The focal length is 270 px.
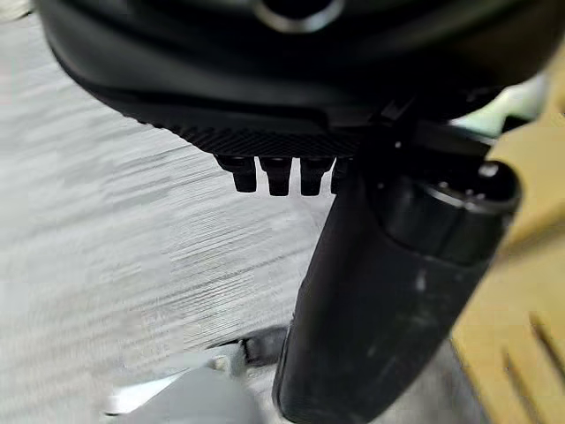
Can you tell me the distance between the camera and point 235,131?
66mm

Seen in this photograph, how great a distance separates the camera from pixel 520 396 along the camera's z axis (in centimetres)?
38.1

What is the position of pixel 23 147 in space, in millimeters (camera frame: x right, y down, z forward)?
(-831, -224, 811)

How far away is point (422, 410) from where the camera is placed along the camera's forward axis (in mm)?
514

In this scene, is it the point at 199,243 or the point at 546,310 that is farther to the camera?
the point at 199,243

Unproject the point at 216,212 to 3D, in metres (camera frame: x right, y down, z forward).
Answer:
(-0.207, -0.024, 0.702)

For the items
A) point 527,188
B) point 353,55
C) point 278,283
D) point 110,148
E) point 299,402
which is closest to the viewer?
point 353,55

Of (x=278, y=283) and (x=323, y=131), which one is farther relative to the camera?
(x=278, y=283)

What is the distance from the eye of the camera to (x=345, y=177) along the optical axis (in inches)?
2.41

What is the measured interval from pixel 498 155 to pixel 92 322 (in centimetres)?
77.6

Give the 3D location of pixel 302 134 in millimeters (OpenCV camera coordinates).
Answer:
(2, -21, 66)

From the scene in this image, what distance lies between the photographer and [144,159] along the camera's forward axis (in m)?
0.78

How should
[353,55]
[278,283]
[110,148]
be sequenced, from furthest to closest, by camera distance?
[110,148], [278,283], [353,55]

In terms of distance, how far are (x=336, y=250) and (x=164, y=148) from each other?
87.1 cm

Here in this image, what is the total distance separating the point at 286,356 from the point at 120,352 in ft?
2.04

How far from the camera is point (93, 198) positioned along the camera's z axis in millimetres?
727

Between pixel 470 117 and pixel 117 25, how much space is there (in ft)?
0.20

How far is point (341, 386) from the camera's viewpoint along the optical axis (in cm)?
7.7

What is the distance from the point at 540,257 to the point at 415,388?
379 mm

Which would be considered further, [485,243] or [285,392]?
[285,392]

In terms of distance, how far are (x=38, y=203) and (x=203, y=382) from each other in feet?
2.65

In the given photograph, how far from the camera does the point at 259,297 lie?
603 millimetres

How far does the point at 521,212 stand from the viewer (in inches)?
11.37
